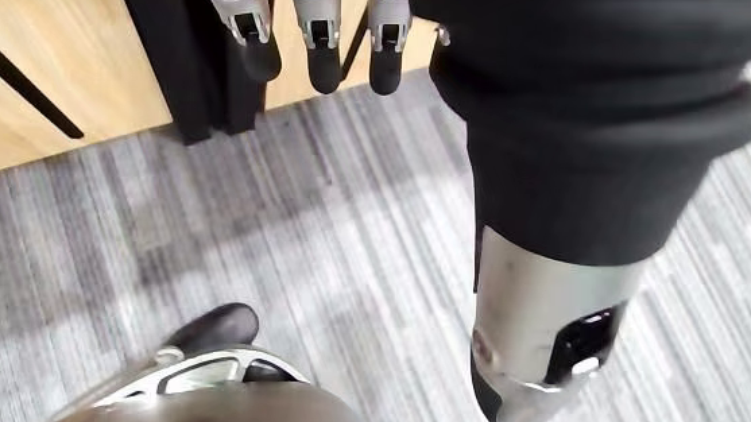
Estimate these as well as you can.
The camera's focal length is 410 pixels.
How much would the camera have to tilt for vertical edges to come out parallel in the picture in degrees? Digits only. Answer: 71
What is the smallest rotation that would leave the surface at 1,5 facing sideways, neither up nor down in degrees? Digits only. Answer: 2
